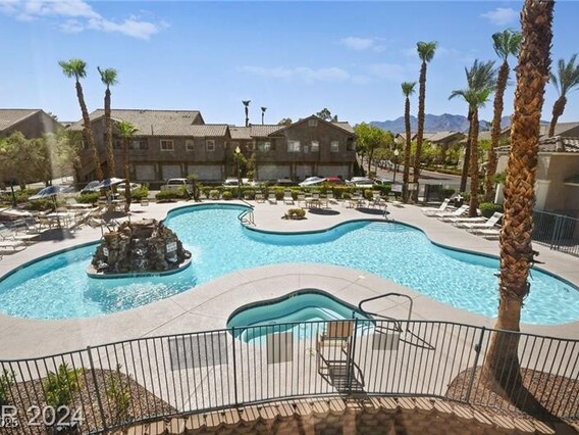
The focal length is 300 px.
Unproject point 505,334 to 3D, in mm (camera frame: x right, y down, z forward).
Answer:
(4336, 2346, 6087)

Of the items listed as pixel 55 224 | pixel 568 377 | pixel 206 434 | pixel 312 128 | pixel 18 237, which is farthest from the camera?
pixel 312 128

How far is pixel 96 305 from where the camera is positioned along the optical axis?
10414 millimetres

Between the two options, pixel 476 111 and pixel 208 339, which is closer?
pixel 208 339

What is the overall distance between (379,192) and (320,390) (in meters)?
24.1

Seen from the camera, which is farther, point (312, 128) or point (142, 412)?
point (312, 128)

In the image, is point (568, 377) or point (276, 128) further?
point (276, 128)

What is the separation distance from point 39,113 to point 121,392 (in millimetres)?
49224

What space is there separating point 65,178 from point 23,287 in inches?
1392

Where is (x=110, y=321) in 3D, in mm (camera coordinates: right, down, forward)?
(-4829, 2788, 8124)

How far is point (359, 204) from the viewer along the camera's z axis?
947 inches

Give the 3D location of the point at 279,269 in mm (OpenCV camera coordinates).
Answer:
(-381, 2000, 11749)

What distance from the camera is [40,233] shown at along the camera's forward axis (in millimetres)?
16512

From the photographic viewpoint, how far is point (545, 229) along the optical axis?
1594cm

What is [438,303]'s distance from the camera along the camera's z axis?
365 inches

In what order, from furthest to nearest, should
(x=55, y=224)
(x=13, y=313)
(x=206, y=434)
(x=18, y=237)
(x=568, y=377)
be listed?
(x=55, y=224)
(x=18, y=237)
(x=13, y=313)
(x=568, y=377)
(x=206, y=434)

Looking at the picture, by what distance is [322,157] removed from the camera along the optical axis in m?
38.3

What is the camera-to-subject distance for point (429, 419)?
5.39 meters

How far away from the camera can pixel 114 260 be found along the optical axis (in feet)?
41.2

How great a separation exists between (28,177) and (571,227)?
35.7 metres

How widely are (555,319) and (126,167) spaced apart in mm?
26362

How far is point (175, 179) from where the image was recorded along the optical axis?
35.6 meters

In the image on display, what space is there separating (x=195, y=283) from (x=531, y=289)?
1316cm
